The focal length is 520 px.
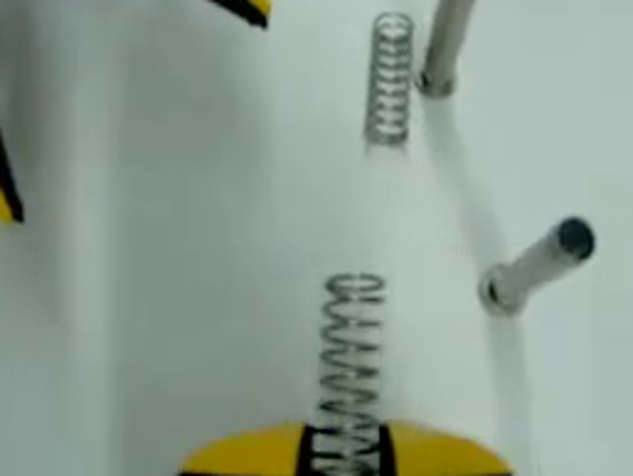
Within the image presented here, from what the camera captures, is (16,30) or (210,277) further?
(16,30)

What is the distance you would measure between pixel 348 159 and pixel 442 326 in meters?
0.066

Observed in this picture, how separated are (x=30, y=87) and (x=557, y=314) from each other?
0.749ft

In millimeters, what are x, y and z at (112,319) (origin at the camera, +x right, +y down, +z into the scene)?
(-69, 29, 166)

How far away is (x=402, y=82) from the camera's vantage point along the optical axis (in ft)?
0.613

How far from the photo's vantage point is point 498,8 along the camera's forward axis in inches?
7.89

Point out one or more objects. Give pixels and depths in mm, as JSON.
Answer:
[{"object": "coiled silver metal spring", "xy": [346, 361], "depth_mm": 159}]

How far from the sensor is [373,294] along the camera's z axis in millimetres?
166

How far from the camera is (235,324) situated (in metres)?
0.164

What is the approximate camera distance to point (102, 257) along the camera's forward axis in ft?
0.565

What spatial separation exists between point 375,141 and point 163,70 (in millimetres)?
90

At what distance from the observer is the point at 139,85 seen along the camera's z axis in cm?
19.3

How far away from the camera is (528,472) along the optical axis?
146 mm

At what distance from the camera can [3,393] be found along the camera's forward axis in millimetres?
158

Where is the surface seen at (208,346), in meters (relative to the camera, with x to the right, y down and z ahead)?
(-0.035, 0.035, 0.162)

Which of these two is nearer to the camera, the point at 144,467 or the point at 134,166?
the point at 144,467

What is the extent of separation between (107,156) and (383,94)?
0.107 m

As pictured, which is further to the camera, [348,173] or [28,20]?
[28,20]
